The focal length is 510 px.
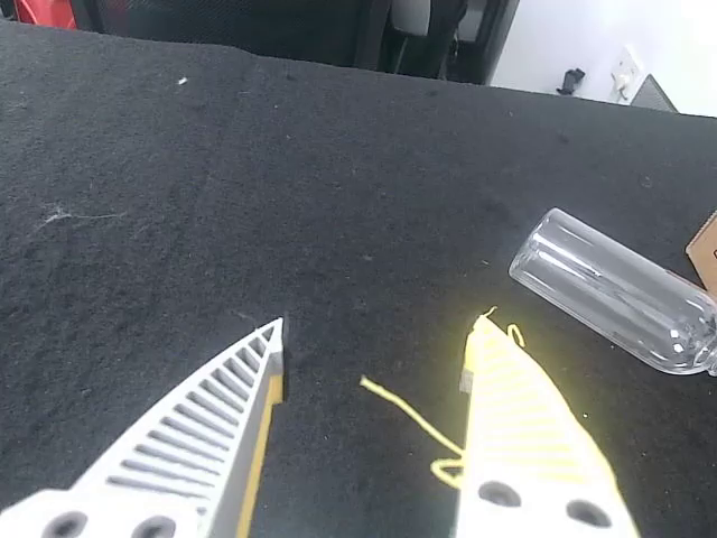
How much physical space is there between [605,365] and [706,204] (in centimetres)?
17.8

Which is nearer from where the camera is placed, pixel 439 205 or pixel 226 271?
pixel 226 271

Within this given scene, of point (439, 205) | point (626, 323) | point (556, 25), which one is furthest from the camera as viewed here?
point (556, 25)

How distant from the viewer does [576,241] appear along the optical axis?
0.255 meters

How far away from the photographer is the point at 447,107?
0.389 m

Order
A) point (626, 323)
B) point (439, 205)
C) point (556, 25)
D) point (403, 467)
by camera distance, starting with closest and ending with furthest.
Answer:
point (403, 467) < point (626, 323) < point (439, 205) < point (556, 25)

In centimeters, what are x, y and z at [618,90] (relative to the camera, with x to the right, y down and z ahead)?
(82.2, -51.9, 153.5)

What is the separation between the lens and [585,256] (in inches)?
9.93

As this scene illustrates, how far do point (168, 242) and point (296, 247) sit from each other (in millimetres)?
66

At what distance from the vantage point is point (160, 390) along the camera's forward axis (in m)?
0.210

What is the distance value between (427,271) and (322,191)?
0.082 metres

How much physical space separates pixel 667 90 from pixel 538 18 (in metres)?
0.709

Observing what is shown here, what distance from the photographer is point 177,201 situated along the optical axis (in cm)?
28.5

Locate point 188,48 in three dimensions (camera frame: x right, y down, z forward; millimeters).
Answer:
(-121, -166, 397)

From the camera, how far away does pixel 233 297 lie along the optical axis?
9.68 inches

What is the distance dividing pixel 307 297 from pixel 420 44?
0.789 metres

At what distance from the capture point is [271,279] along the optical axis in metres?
0.256

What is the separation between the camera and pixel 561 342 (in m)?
0.250

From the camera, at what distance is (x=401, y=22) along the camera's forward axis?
2.819ft

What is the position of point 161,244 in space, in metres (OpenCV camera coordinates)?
(-0.094, -0.010, 0.262)

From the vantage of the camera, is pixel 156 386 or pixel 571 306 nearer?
pixel 156 386

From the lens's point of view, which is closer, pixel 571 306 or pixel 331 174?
pixel 571 306

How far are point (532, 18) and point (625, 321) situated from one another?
183.1cm
